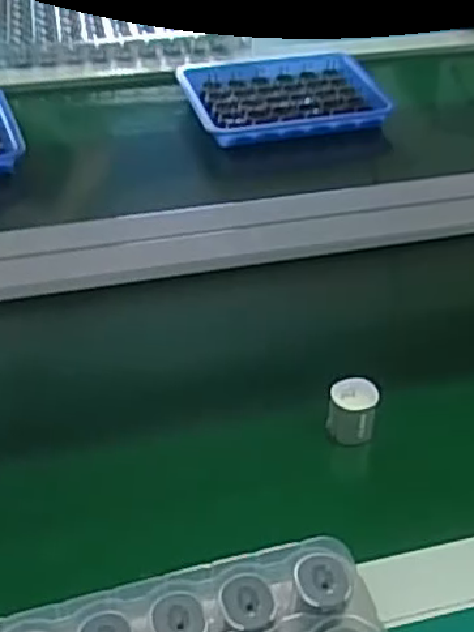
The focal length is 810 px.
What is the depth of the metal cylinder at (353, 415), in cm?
53.9
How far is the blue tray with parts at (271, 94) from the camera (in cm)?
94.4
